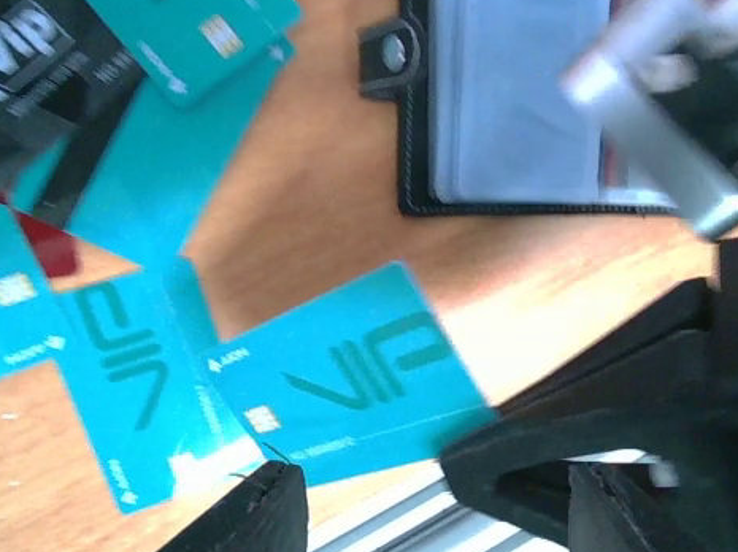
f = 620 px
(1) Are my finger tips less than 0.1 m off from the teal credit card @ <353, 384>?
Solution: yep
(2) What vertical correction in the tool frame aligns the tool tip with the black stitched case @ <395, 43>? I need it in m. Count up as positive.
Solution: 0.054
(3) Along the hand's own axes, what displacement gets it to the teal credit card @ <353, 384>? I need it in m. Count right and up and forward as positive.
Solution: -0.023, -0.026, 0.064
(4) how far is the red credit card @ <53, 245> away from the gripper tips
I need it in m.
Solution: 0.174
